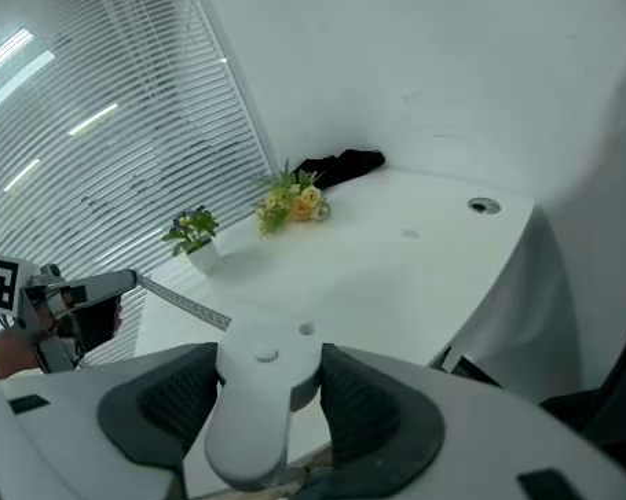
(1) How far into the scene is the point at (x=260, y=217), counting from the camera? Roughly is fine. Use a full sentence.
Solution: Looking through the camera, the point at (x=260, y=217) is about 0.51 metres away.
(2) If you stretched a string from the point at (x=260, y=217) straight to the point at (x=278, y=399), how long would it be? Roughly is fine. Use a full sentence.
Solution: The distance from the point at (x=260, y=217) to the point at (x=278, y=399) is 0.47 metres.
(3) Say the depth of the point at (x=278, y=399). Roughly is fine. Use a full sentence.
Solution: The distance between the lens and the point at (x=278, y=399) is 0.08 metres.
